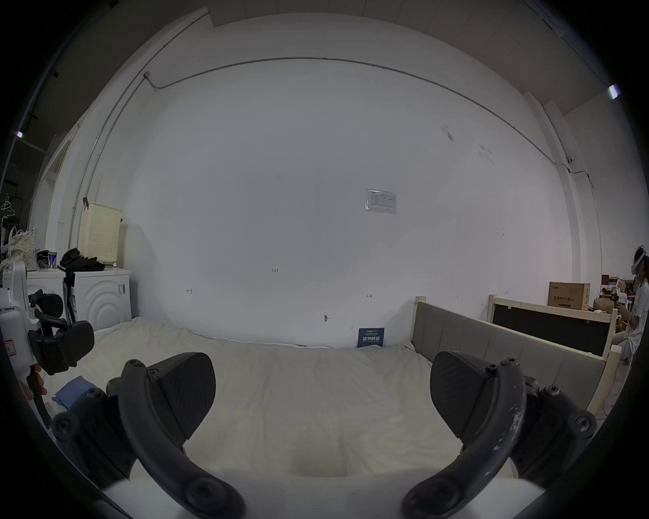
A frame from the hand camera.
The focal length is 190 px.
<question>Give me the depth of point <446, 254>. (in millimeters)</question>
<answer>Roughly 1256 mm</answer>
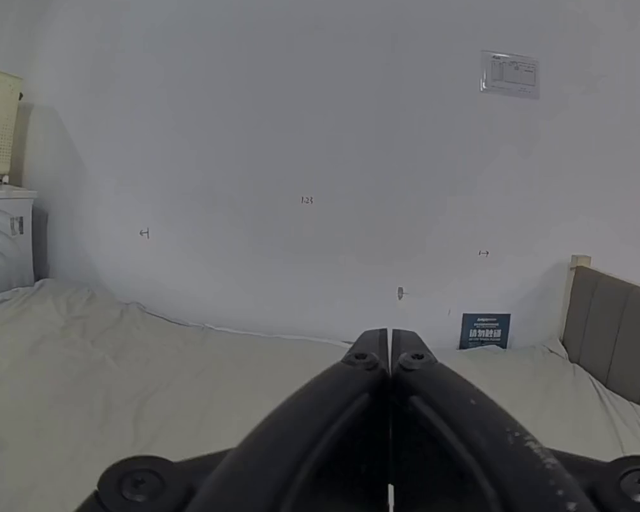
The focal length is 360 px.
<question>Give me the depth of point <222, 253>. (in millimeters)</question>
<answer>Roughly 1298 mm</answer>
